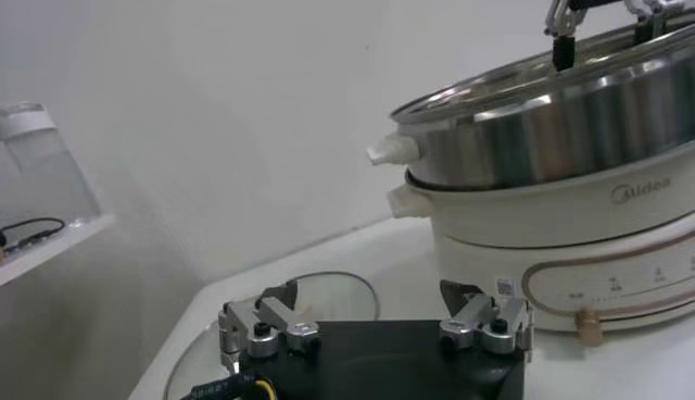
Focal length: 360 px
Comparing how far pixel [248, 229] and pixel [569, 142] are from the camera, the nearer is pixel [569, 142].
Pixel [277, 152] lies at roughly 687 millimeters from the camera.
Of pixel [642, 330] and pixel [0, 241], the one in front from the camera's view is pixel [642, 330].
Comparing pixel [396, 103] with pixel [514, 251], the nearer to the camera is pixel [514, 251].
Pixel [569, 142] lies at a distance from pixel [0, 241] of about 769 millimeters.
